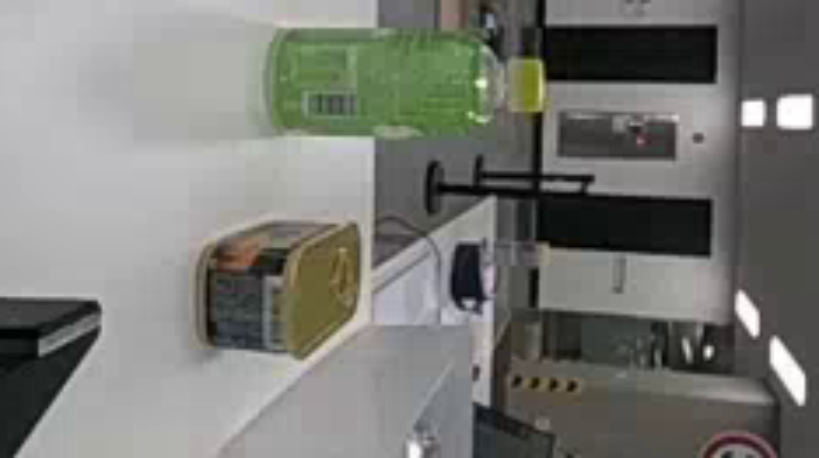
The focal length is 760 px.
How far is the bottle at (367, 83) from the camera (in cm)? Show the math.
Physical size ≈ 15.2 cm
Edges: (267, 83), (544, 83)
Apparent size = 544 − 267 = 277 px
Depth = focal length × physical size ÷ apparent size = 760 × 15.2 ÷ 277 = 41.7 cm
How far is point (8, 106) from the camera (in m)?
0.240
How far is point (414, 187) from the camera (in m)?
4.425
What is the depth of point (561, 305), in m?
9.986
